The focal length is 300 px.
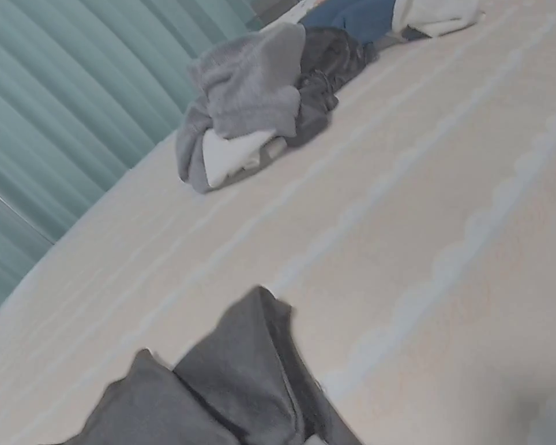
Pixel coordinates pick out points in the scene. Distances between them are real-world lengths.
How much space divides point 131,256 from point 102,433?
266 millimetres

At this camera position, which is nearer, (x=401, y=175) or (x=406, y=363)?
(x=406, y=363)

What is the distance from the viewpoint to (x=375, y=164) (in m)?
0.236

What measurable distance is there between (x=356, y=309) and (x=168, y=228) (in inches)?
10.82

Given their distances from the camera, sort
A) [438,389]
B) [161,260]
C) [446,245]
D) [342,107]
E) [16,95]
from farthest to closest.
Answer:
[16,95]
[342,107]
[161,260]
[446,245]
[438,389]

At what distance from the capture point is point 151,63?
4.435ft

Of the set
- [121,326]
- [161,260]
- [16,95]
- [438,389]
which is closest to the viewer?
[438,389]

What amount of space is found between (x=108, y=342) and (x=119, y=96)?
1450 millimetres

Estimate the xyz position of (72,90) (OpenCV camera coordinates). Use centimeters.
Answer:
(-91.4, -69.6, 121.6)

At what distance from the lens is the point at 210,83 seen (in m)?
0.370

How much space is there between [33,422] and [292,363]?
29.2cm

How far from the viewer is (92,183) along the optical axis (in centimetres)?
138.5

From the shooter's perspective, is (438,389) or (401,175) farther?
(401,175)

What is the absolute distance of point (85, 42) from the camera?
3.857ft

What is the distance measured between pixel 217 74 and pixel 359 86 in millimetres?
175

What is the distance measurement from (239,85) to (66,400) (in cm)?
36.0

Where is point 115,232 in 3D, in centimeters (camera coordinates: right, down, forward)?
(-30.3, 0.7, 51.6)

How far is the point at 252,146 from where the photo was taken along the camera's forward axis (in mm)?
320

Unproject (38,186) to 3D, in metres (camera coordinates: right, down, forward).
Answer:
(-1.195, -0.261, 1.254)

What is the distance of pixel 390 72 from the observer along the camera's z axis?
378 mm

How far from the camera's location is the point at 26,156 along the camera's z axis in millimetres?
1188

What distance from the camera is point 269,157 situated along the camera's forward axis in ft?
1.107

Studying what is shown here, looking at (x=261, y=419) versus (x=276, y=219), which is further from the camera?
(x=276, y=219)
